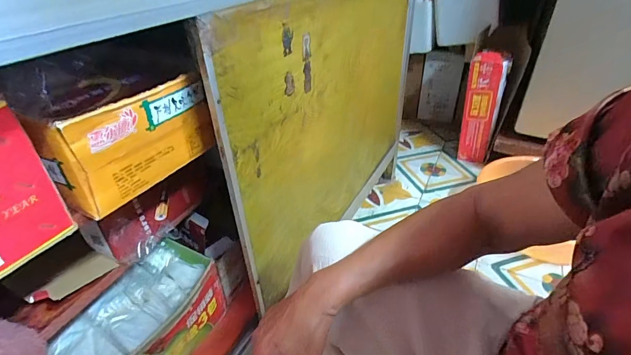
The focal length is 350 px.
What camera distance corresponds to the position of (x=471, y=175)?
4.269 feet

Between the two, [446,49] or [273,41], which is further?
[446,49]

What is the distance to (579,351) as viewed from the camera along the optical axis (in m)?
0.19

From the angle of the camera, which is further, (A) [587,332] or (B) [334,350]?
(B) [334,350]

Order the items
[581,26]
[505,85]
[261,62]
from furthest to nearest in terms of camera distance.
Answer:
[505,85] → [581,26] → [261,62]

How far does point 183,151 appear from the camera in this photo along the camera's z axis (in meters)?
0.45

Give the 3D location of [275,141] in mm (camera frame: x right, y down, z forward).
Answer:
(-61, -55, 530)

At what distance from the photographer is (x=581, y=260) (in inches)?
7.71

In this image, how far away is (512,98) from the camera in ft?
3.87

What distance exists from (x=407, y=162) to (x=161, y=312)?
1.05 m

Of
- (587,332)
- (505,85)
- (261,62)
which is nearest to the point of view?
(587,332)

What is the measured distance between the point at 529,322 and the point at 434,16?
134.1 cm

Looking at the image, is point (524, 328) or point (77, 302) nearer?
point (524, 328)

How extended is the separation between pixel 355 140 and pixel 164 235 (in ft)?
2.83

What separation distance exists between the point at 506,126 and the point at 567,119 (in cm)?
17.9

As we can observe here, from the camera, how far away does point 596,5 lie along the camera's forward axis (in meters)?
0.92

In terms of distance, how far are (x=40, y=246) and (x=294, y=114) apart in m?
0.37

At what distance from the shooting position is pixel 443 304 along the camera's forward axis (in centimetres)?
38.0

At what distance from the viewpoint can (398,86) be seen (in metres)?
1.20

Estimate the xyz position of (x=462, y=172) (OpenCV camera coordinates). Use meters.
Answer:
(0.557, -0.020, 1.327)

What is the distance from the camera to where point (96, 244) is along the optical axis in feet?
1.67

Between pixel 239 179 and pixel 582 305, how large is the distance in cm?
38.1

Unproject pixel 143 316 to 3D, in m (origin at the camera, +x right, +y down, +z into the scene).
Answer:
(-0.267, 0.216, 0.543)
